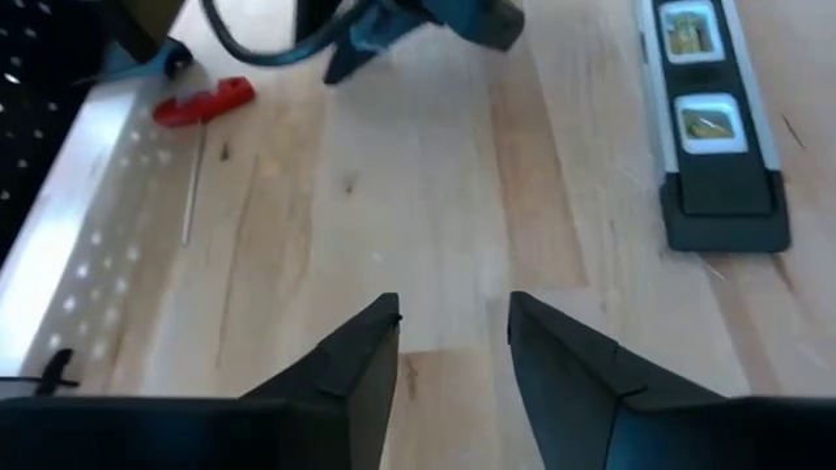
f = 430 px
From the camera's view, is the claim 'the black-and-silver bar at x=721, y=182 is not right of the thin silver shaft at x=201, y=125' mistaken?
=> yes
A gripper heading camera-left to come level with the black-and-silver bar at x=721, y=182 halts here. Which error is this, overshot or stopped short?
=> overshot
